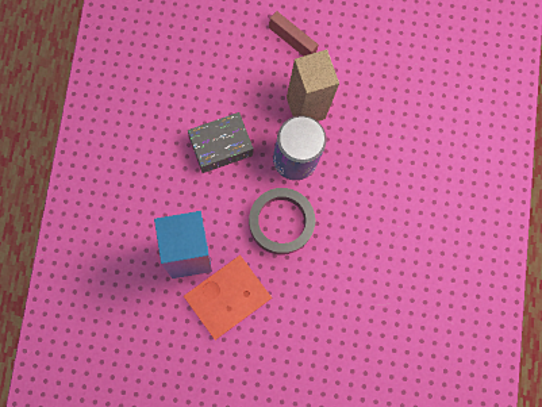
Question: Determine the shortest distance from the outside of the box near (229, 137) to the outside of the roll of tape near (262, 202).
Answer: Approximately 0.069 meters.

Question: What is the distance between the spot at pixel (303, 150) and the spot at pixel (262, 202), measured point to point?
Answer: Approximately 0.118 meters.

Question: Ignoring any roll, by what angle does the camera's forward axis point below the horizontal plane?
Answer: Approximately 76 degrees.

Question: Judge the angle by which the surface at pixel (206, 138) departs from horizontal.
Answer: Approximately 0 degrees.

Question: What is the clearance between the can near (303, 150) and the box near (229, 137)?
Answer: Approximately 0.033 meters.

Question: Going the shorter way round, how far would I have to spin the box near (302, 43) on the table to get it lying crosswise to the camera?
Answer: Approximately 41 degrees.

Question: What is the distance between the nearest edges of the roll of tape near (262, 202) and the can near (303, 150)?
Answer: Approximately 0.020 meters.

